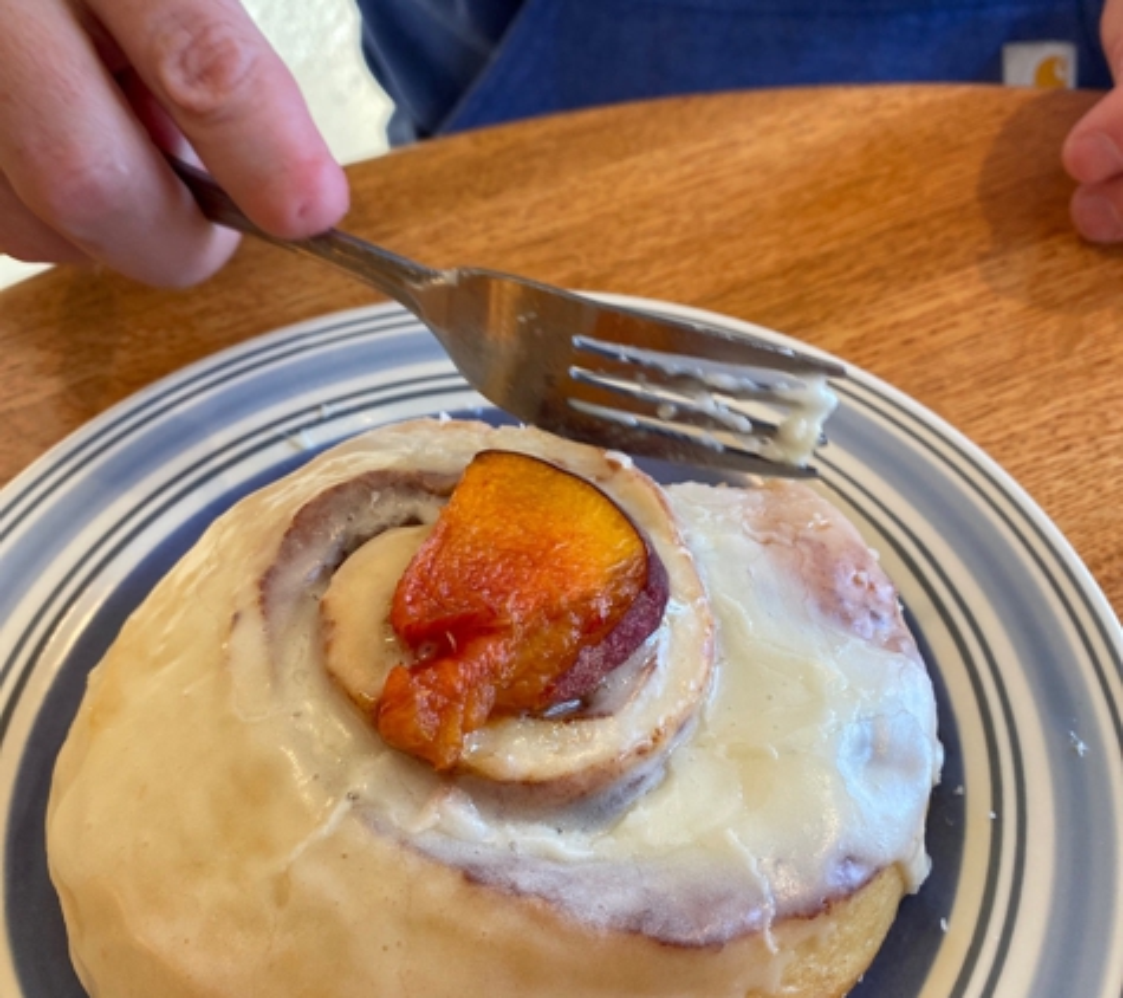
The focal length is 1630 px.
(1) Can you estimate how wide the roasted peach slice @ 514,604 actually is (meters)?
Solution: 0.035 meters
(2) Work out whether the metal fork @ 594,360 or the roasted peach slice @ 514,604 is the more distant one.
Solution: the metal fork
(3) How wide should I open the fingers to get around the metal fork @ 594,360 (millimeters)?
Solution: 24 millimeters
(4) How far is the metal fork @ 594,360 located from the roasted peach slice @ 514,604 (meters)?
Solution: 0.059 meters
